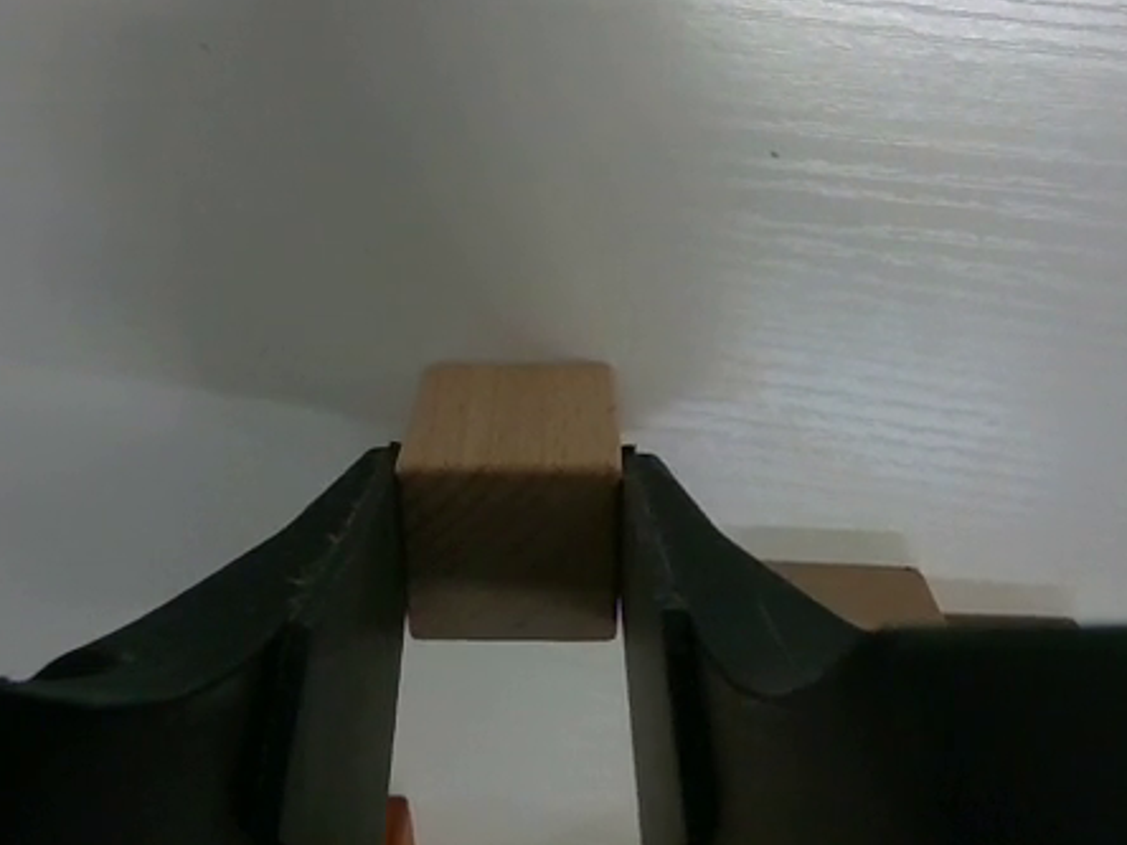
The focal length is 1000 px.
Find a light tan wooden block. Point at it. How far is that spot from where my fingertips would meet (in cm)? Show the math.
Where the fingertips would meet: pixel (512, 470), depth ≈ 14.9 cm
Light tan wooden block: pixel (511, 452), depth ≈ 13.0 cm
Ahead = object depth − fingertip depth = 13.0 − 14.9 = -1.9 cm
Right of the fingertips ≈ 0.1 cm
Down from the fingertips ≈ -0.5 cm
Distance = √(ahead² + right² + down²) = √((-1.9)² + 0.1² + (-0.5)²) = 2.0 cm
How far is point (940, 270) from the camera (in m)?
0.147
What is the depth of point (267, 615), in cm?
8.4
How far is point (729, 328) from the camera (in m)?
0.151
